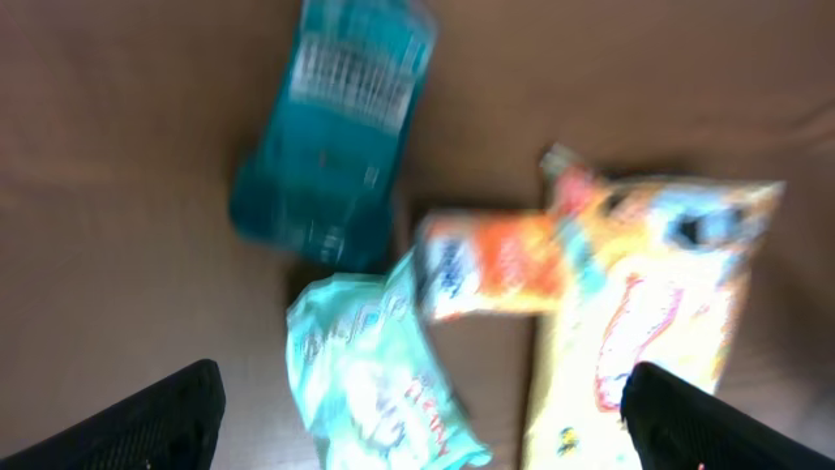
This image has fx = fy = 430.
Operator: The pale green packet seen at (384,419) relative to the end effector axis, up/down, as seen from the wrist camera? (in cm) Reply in plain English.
Robot: Nudge it 8.9 cm down.
Operator: How far left or right should I steer the arm to line up with the pale green packet seen at (384,419)? (in cm) Reply in plain English.
Robot: Looks like 1.6 cm left.
Operator: How far is the pale green packet seen at (384,419) in front of your fingers, counting only the gripper's forward direction? (in cm) Reply in plain English.
Robot: 6.6 cm.
